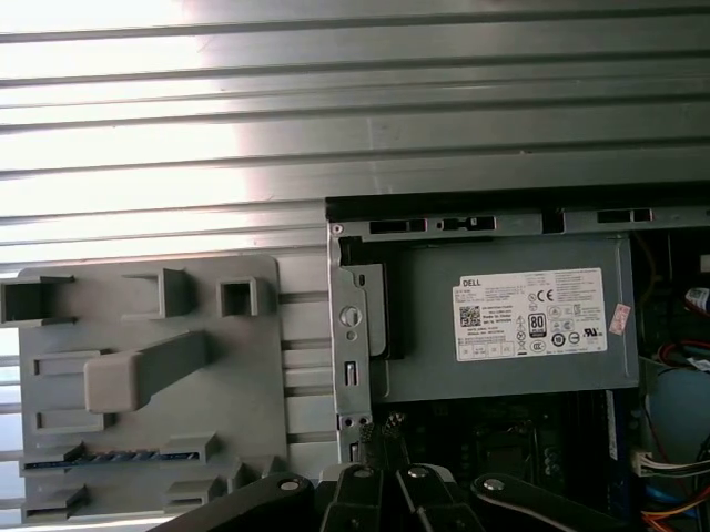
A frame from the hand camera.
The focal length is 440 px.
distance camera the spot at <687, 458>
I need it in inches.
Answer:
14.4
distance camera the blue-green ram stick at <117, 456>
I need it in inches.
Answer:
13.9
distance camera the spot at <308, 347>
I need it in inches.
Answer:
14.8
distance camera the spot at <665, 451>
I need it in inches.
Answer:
14.2
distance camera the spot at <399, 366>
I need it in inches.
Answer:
8.6
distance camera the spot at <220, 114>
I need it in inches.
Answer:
15.0
